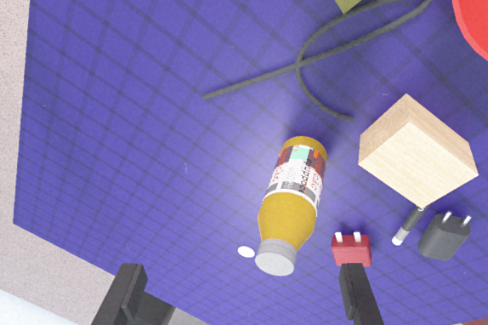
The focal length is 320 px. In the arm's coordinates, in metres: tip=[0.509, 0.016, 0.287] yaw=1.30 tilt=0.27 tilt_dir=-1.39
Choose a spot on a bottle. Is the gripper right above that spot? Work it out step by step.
Bottle: at (291, 204)
Where the gripper would land: (311, 70)
Offset right in the image ≈ 0.004 m
Offset up in the image ≈ -0.066 m
Image right, in the arm's axes = (cos(yaw), sin(yaw)) = (cos(1.30), sin(1.30)) = (0.267, 0.964)
Image up, in the arm's axes = (-sin(yaw), cos(yaw)) = (-0.964, 0.267)
Move = offset right × image right + offset up × image up = 0.004 × (0.267, 0.964) + (-0.066) × (-0.964, 0.267) = (0.065, -0.014) m
New position = tip + move = (0.509, 0.016) + (0.065, -0.014) = (0.574, 0.002) m
Distance to move = √(0.065² + (-0.014)²) = 0.066 m
Lined up (within 0.02 m)? 0.066 ≥ 0.02, so no
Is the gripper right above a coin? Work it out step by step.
Coin: at (246, 251)
Where the gripper would land: (311, 70)
Offset right in the image ≈ -0.071 m
Offset up in the image ≈ -0.285 m
Image right, in the arm's axes = (cos(yaw), sin(yaw)) = (cos(1.30), sin(1.30)) = (0.267, 0.964)
Image up, in the arm's axes = (-sin(yaw), cos(yaw)) = (-0.964, 0.267)
Move = offset right × image right + offset up × image up = -0.071 × (0.267, 0.964) + (-0.285) × (-0.964, 0.267) = (0.256, -0.145) m
New position = tip + move = (0.509, 0.016) + (0.256, -0.145) = (0.765, -0.129) m
Distance to move = √(0.256² + (-0.145)²) = 0.294 m
Lined up (within 0.02 m)? 0.294 ≥ 0.02, so no
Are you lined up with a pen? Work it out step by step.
Pen: at (409, 224)
Where the gripper would land: (311, 70)
Offset right in the image ≈ 0.124 m
Offset up in the image ≈ -0.155 m
Image right, in the arm's axes = (cos(yaw), sin(yaw)) = (cos(1.30), sin(1.30)) = (0.267, 0.964)
Image up, in the arm's axes = (-sin(yaw), cos(yaw)) = (-0.964, 0.267)
Move = offset right × image right + offset up × image up = 0.124 × (0.267, 0.964) + (-0.155) × (-0.964, 0.267) = (0.183, 0.078) m
New position = tip + move = (0.509, 0.016) + (0.183, 0.078) = (0.692, 0.094) m
Distance to move = √(0.183² + 0.078²) = 0.199 m
Lined up (within 0.02 m)? 0.199 ≥ 0.02, so no
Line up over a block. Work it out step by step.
Block: at (416, 153)
Where the gripper would land: (311, 70)
Offset right in the image ≈ 0.092 m
Offset up in the image ≈ -0.037 m
Image right, in the arm's axes = (cos(yaw), sin(yaw)) = (cos(1.30), sin(1.30)) = (0.267, 0.964)
Image up, in the arm's axes = (-sin(yaw), cos(yaw)) = (-0.964, 0.267)
Move = offset right × image right + offset up × image up = 0.092 × (0.267, 0.964) + (-0.037) × (-0.964, 0.267) = (0.060, 0.079) m
New position = tip + move = (0.509, 0.016) + (0.060, 0.079) = (0.569, 0.095) m
Distance to move = √(0.060² + 0.079²) = 0.099 m
Already lined up (within 0.02 m)? 0.099 ≥ 0.02, so no
